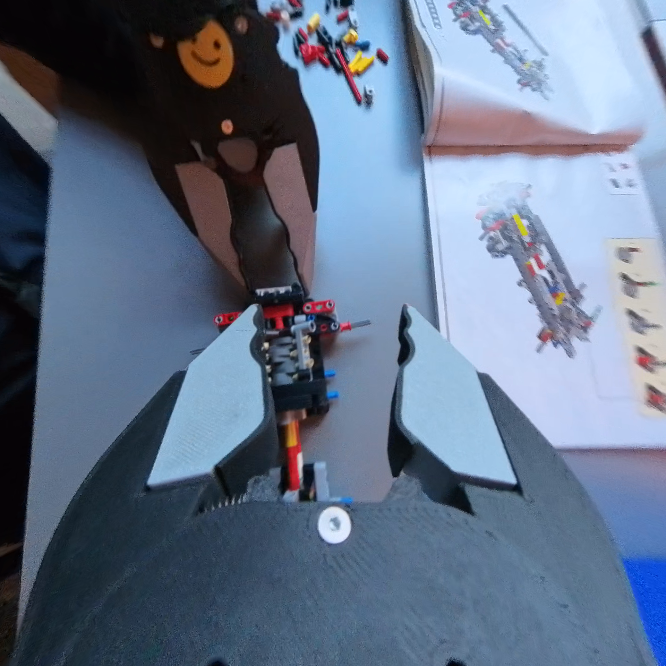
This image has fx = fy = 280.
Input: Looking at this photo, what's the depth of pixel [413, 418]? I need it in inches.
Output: Roughly 2.9in from the viewpoint.
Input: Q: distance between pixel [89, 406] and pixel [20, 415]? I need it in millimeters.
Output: Estimated: 77mm.
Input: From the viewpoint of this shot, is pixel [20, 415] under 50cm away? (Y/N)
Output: Y.
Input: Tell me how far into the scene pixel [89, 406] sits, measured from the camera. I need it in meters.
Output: 0.213m from the camera.
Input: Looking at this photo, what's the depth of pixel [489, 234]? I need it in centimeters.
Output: Somewhere near 23.8cm.
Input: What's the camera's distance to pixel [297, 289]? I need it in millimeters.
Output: Close to 203mm.
